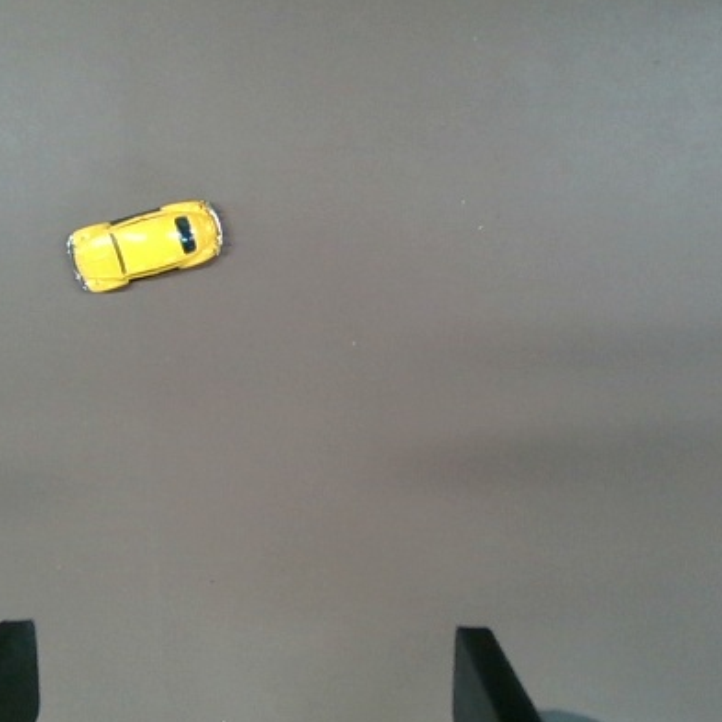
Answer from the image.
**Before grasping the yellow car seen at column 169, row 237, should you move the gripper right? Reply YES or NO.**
NO

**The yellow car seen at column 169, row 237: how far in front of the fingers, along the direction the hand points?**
35.1 centimeters

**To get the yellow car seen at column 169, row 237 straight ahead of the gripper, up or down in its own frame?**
up

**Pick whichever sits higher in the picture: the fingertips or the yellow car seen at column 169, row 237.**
the yellow car seen at column 169, row 237

